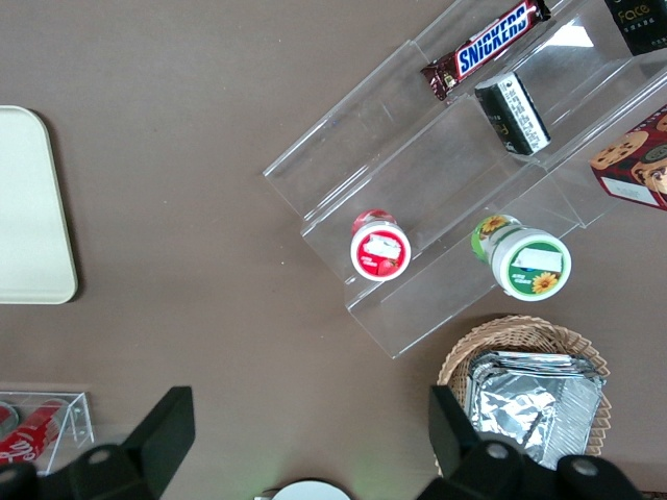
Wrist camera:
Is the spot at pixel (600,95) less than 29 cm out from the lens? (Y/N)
N.
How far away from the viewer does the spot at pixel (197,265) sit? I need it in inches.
Around 21.9 in.
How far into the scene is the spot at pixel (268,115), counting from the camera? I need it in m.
Roughly 0.498 m.
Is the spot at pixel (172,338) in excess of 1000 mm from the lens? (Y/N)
N.
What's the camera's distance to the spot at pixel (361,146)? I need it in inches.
Depth: 19.9 in.
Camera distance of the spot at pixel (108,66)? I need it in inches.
It's roughly 19.1 in from the lens.
